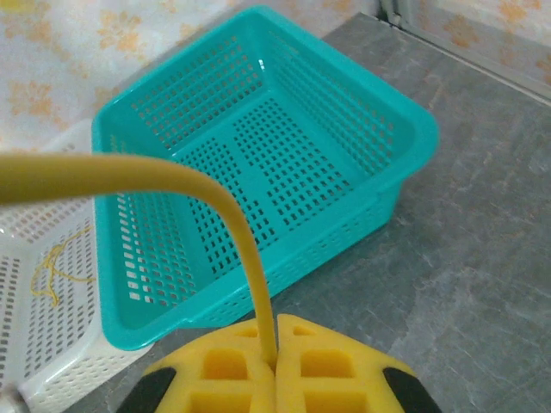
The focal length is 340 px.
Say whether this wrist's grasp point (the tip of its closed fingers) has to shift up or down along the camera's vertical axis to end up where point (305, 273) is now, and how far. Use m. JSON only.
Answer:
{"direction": "down", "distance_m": 0.026}

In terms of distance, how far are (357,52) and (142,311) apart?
41.0cm

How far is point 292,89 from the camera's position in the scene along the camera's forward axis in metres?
0.422

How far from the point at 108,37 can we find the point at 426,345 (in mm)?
477

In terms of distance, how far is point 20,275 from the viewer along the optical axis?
1.569ft

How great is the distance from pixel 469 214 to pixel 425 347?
0.114 meters

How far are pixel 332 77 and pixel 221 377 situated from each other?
11.09 inches

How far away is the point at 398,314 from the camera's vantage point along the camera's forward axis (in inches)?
10.23

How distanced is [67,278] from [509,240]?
0.502 metres

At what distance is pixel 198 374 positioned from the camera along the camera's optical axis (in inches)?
2.47

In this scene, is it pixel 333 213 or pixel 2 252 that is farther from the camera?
pixel 2 252

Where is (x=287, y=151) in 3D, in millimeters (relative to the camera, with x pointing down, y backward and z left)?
(-63, -407, -11)

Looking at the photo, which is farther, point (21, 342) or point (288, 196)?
point (21, 342)

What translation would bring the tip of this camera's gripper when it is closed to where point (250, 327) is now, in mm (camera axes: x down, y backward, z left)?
(-5, 12, 7)

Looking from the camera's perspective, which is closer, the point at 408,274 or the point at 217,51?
the point at 408,274

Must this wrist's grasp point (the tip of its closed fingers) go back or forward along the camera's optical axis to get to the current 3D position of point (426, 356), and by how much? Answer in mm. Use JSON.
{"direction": "forward", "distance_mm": 144}

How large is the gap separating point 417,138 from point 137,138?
14.53 inches

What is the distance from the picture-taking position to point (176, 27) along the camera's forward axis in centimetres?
43.8

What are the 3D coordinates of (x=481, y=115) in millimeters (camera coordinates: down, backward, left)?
(-85, -323, -196)

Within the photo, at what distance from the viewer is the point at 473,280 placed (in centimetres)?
25.1

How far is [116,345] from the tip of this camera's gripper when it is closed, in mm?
169

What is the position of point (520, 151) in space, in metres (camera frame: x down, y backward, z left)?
(-0.045, -0.288, -0.209)

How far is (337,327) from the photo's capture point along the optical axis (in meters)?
0.274

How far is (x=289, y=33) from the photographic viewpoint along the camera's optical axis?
351mm

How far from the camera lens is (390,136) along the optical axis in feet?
0.830

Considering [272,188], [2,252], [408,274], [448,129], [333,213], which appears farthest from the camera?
[2,252]

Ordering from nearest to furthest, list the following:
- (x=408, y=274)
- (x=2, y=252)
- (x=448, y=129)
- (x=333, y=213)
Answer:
1. (x=333, y=213)
2. (x=408, y=274)
3. (x=448, y=129)
4. (x=2, y=252)
